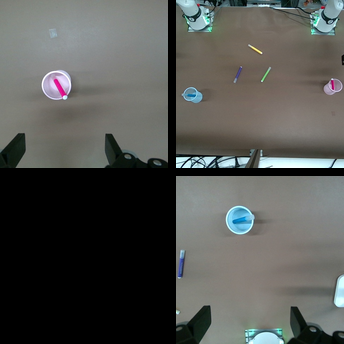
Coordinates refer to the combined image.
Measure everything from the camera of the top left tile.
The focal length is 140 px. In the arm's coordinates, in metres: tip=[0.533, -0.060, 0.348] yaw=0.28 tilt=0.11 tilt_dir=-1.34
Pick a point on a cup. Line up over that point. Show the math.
Cup: pixel (48, 91)
Going straight down, the gripper lands at: (71, 88)
Gap right in the picture: about -0.075 m
Gap up in the picture: about -0.014 m
Picture right, in the arm's axes = (cos(yaw), sin(yaw)) = (cos(0.28), sin(0.28)) = (0.961, 0.276)
Picture up, in the arm's axes = (-sin(yaw), cos(yaw)) = (-0.276, 0.961)
Move = gap right * picture right + gap up * picture up = -0.075 * (0.961, 0.276) + (-0.014) * (-0.276, 0.961) = (-0.068, -0.034) m
Goal = tip + move = (0.533, -0.060) + (-0.068, -0.034) = (0.465, -0.094) m
Length of the move = sqrt((-0.068)^2 + (-0.034)^2) = 0.076 m
Lined up already (within 0.02 m)? 0.076 >= 0.02, so no
